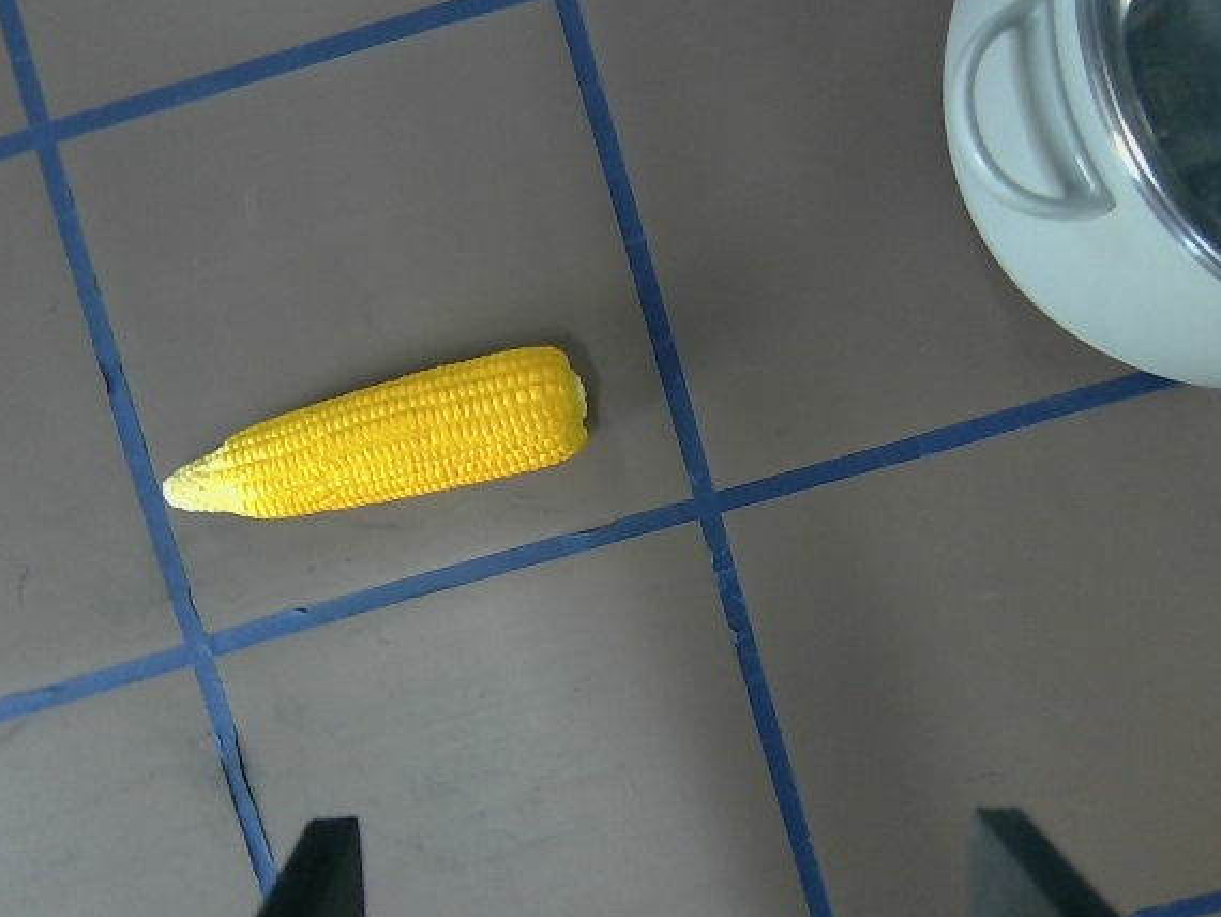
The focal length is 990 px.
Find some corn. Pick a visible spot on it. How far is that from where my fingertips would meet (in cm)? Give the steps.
Where the fingertips would meet: pixel (656, 835), depth ≈ 16.0 cm
Corn: pixel (495, 416), depth ≈ 39.8 cm
Forward = object depth − fingertip depth = 39.8 − 16.0 = 23.8 cm
Right of the fingertips ≈ -4.7 cm
Down from the fingertips ≈ -8.1 cm
Total distance = √(forward² + right² + down²) = √(23.8² + (-4.7)² + (-8.1)²) = 25.6 cm
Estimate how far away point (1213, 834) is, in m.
0.445
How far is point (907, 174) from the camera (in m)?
0.432
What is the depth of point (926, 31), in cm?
42.8
